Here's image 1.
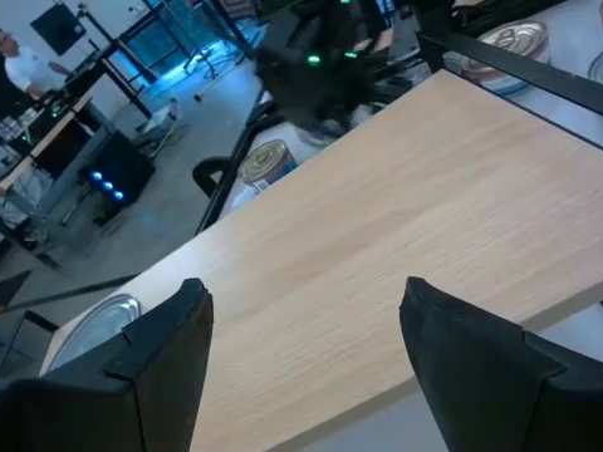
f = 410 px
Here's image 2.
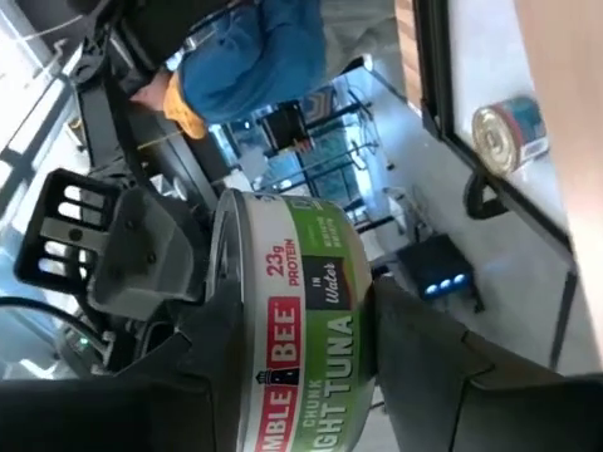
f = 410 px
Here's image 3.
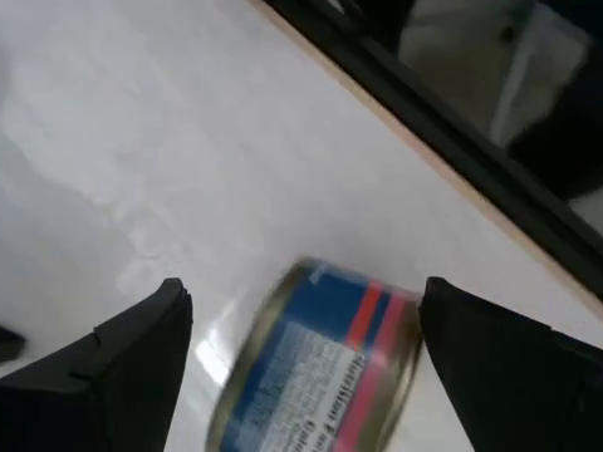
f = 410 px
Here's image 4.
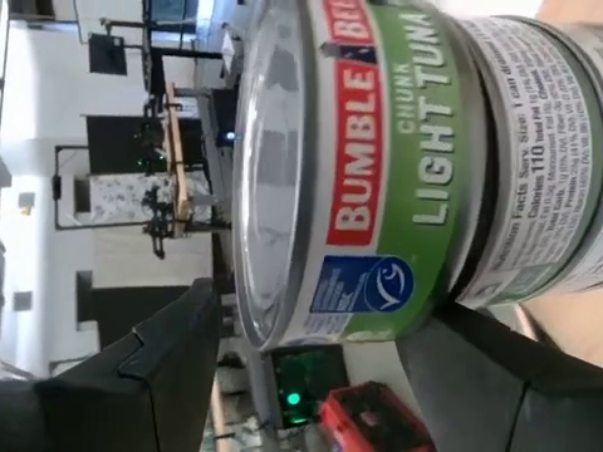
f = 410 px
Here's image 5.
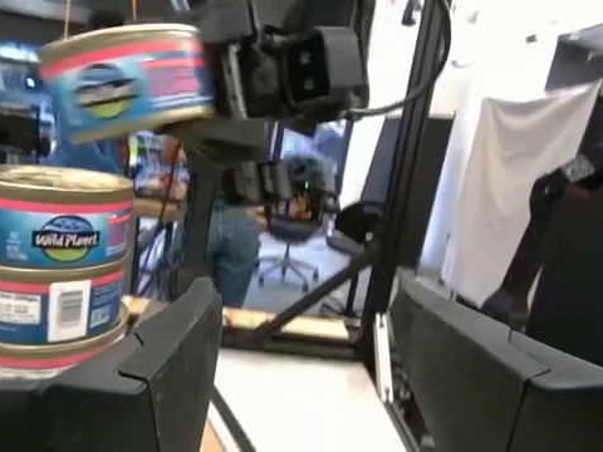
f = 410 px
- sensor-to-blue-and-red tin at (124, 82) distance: 22.5 centimeters
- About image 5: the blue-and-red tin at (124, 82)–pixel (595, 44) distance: 474.3 centimeters
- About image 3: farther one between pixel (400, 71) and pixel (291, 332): pixel (400, 71)
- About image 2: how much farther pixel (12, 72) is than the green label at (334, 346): 327.9 centimeters
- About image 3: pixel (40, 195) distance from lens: 20.9 centimeters
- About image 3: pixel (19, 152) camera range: 21.3 centimeters
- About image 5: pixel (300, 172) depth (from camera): 269.0 centimeters
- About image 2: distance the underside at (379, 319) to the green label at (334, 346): 1.2 centimeters
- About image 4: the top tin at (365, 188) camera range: 7.6 centimeters
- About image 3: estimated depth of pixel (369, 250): 18.8 centimeters
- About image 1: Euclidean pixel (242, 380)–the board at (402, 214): 12.0 centimeters
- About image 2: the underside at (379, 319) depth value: 9.0 centimeters
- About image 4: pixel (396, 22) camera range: 8.4 centimeters
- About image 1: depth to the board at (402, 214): 22.3 centimeters
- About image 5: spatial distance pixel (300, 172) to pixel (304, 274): 138.8 centimeters
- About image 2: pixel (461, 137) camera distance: 67.3 centimeters
